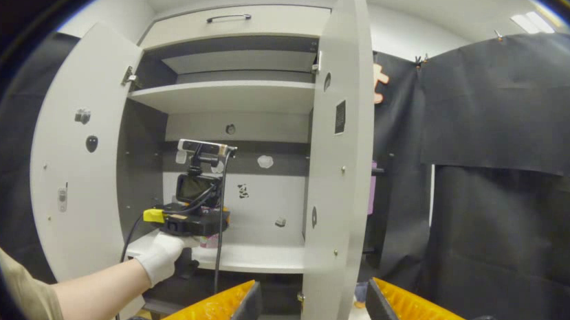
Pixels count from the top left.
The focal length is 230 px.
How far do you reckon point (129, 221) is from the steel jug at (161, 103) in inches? not in view
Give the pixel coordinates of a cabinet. (227, 94)
